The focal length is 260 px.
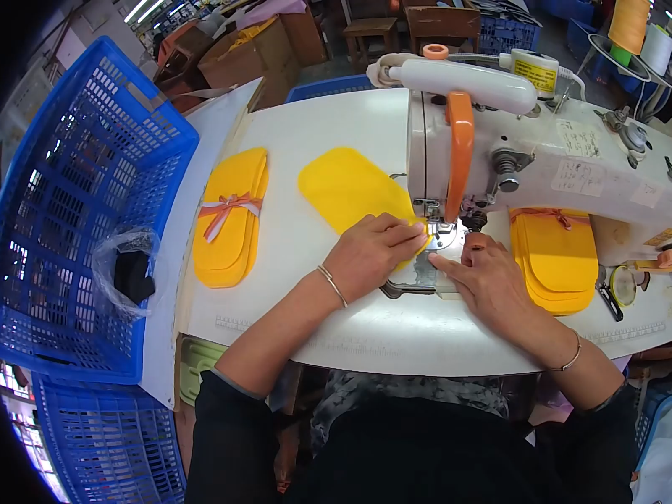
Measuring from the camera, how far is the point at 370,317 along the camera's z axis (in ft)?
1.065

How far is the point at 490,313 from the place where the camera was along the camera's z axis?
239 mm

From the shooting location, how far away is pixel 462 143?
108mm

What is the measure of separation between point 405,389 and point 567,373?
12.61 inches

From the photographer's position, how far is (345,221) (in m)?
0.371

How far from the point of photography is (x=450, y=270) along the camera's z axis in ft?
0.934

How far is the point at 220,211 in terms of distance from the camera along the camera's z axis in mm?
422

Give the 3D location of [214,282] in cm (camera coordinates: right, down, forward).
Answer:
(-21.1, 5.1, 40.9)

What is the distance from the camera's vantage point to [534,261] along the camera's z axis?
24.8cm

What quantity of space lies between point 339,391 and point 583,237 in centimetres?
51.7

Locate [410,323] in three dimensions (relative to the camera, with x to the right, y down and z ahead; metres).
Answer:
(0.092, 0.091, 0.306)

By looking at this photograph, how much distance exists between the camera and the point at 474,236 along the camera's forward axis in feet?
0.643

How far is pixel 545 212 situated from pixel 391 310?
24.7 centimetres

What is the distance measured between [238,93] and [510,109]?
766mm

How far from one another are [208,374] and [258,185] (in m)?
0.319

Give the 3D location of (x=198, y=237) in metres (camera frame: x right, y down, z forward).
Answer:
(-0.249, -0.026, 0.420)

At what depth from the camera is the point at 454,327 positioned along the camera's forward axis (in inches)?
11.30
